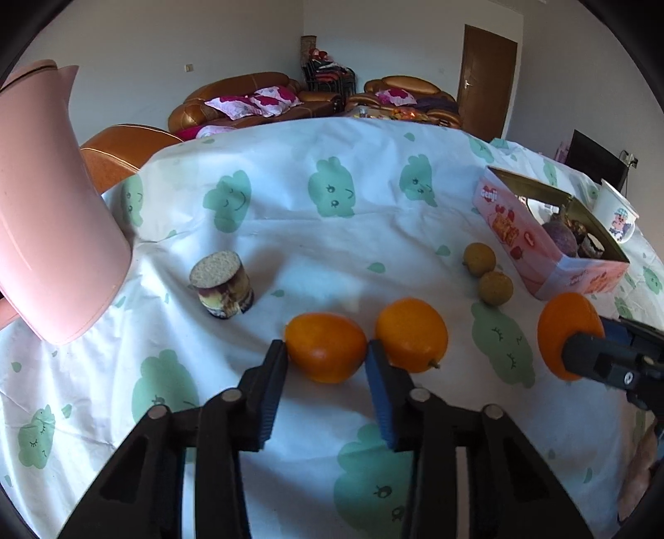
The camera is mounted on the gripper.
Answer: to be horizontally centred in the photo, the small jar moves right.
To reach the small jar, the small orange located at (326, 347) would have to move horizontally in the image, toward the left.
